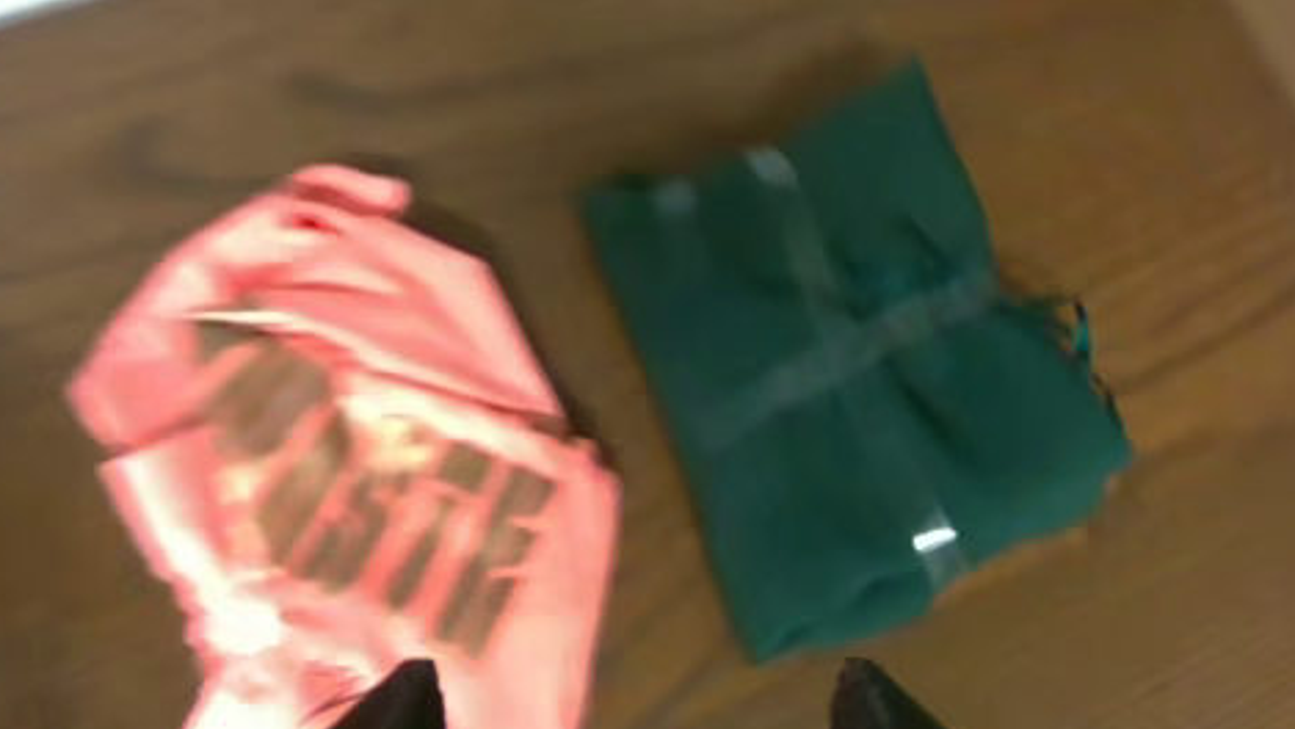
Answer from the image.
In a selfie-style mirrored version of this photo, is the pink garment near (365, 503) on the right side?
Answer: yes
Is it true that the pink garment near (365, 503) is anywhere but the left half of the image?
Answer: no
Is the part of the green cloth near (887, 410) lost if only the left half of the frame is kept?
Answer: yes
